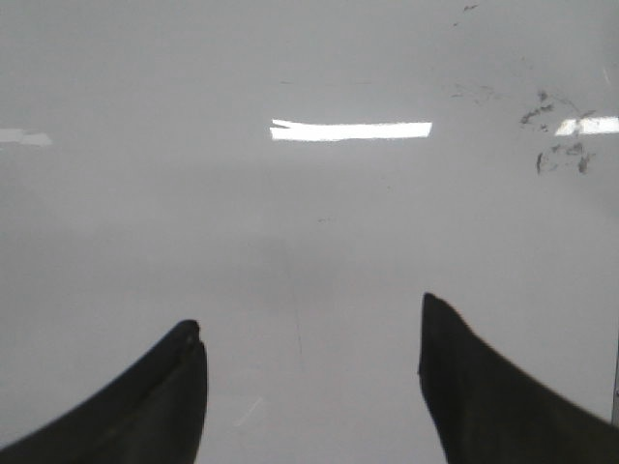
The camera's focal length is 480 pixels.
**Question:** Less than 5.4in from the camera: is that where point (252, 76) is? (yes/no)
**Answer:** No

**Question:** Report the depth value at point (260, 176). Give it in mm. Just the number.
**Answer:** 348

